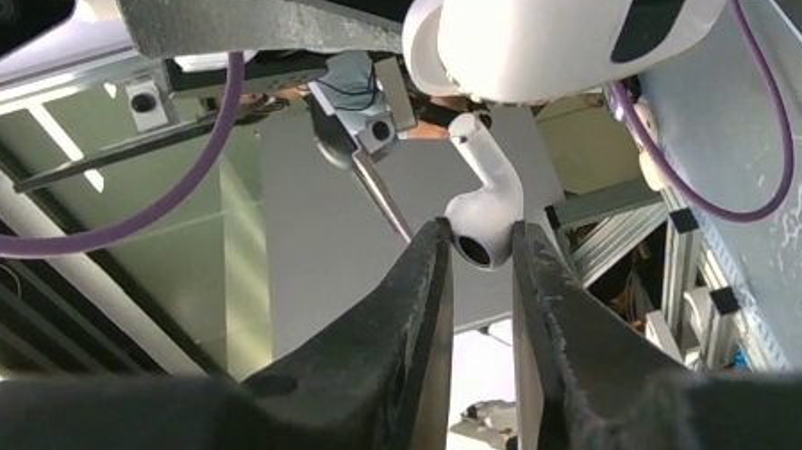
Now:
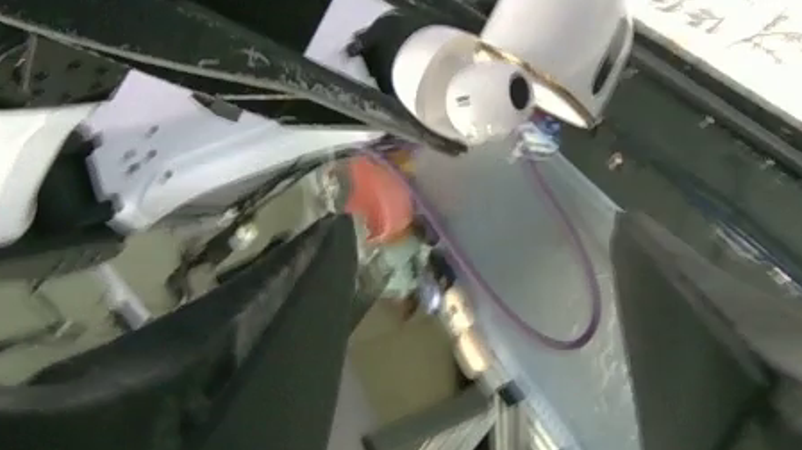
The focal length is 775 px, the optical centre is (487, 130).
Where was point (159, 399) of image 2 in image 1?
on the gripper
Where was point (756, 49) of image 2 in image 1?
out of view
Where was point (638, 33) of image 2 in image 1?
out of view
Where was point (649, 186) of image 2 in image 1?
out of view
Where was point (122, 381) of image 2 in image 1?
on the gripper
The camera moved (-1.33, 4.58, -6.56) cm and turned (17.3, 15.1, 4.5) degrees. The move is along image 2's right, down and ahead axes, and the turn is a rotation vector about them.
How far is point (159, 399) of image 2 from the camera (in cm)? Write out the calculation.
Match in image 1: it moves with the camera, so can't triangulate
Depth ≈ 6.4 cm
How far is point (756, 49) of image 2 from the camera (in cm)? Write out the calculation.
Match in image 1: out of view, so can't triangulate
Depth ≈ 42.4 cm
